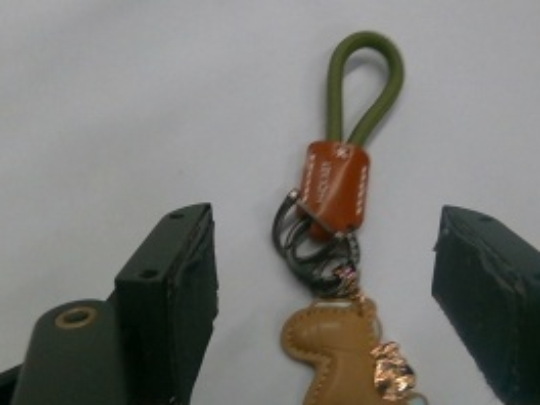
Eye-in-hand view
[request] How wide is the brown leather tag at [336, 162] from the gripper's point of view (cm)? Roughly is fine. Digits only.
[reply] 2
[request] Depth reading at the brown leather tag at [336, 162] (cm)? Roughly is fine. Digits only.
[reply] 17
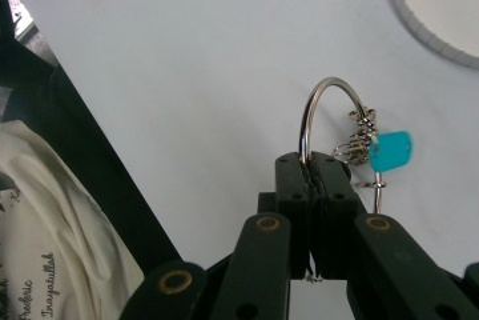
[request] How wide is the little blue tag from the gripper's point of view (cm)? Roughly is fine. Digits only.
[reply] 3
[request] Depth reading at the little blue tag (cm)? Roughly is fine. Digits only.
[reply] 18
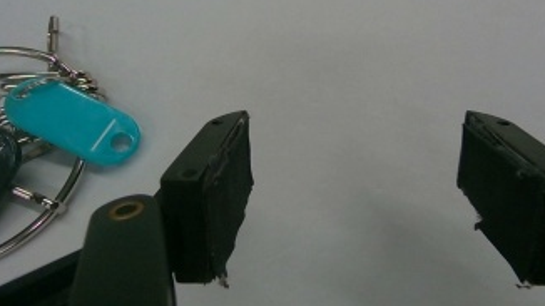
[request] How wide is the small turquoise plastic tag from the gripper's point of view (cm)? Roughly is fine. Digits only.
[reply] 2
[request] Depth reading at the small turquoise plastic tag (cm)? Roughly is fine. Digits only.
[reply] 14
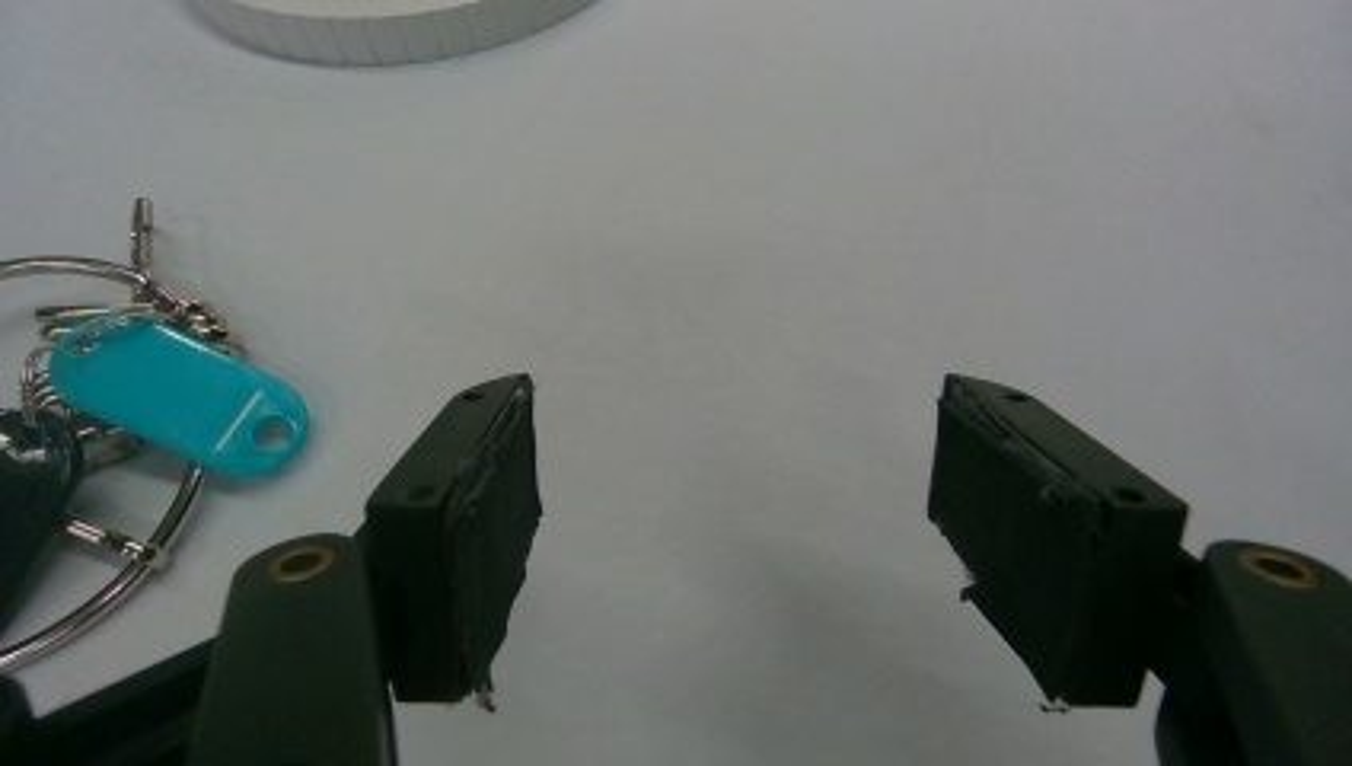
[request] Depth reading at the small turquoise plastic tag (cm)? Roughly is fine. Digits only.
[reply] 14
